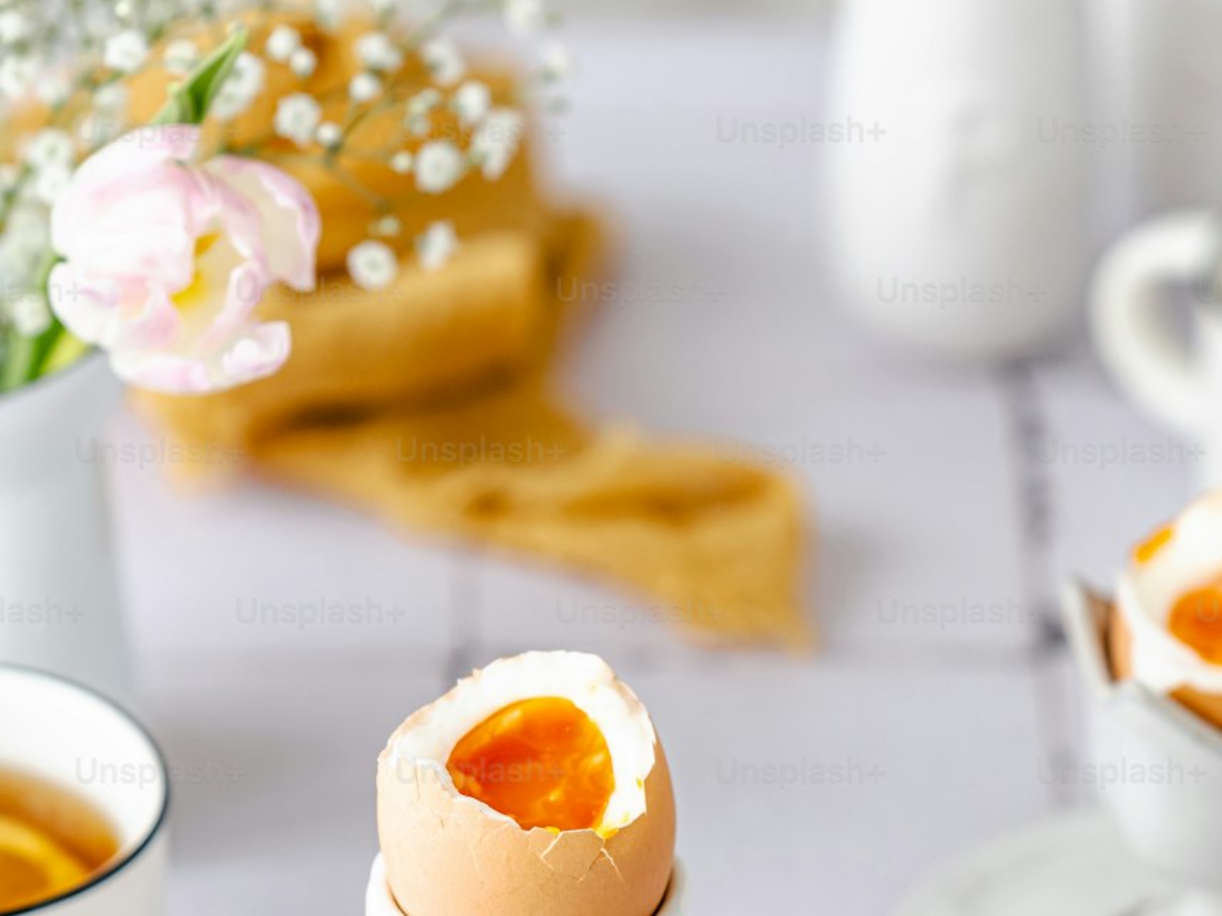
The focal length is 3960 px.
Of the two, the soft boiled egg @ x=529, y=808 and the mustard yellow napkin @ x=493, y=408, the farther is the mustard yellow napkin.
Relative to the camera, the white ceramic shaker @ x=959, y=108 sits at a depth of 81.0 centimeters.
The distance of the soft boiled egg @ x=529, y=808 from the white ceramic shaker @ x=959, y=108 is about 31.3 centimeters.
